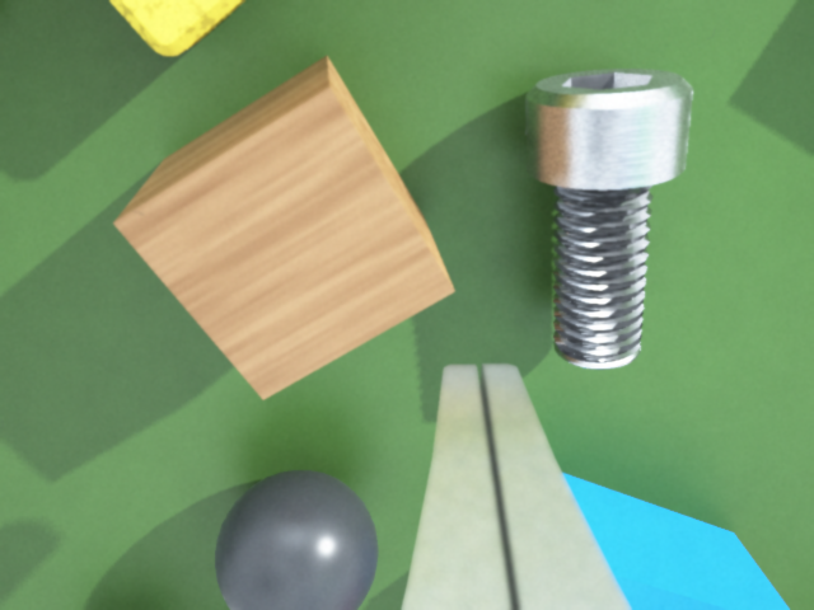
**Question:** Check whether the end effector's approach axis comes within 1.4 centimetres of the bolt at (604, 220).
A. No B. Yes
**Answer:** A.

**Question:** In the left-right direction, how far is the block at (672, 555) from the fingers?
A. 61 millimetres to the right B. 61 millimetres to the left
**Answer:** A.

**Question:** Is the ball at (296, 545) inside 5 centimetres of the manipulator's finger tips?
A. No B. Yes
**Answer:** A.

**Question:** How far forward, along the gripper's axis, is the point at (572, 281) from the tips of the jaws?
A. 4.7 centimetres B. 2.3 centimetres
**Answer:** A.

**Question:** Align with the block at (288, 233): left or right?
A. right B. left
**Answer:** B.

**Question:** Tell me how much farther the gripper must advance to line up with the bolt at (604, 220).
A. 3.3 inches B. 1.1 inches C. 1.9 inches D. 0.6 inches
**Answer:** C.

